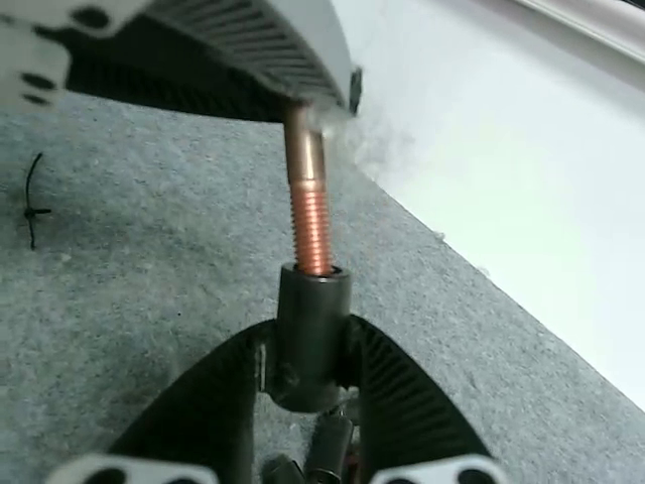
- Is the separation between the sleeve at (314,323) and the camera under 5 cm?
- no
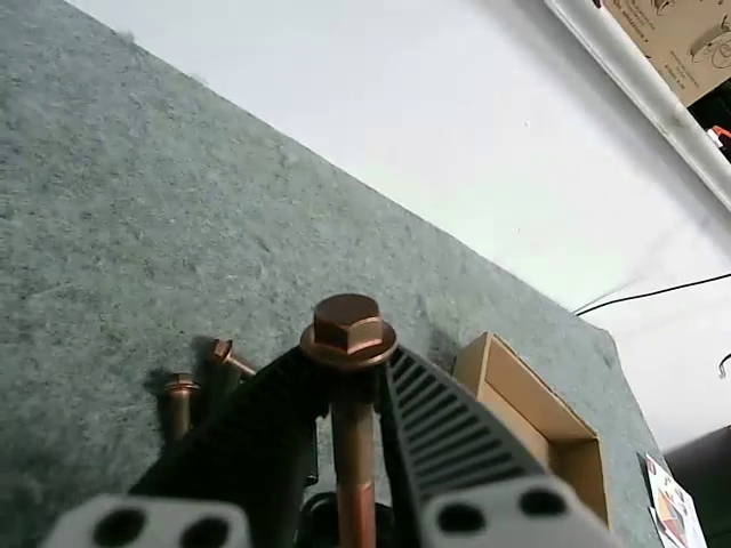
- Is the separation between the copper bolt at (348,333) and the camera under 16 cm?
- yes
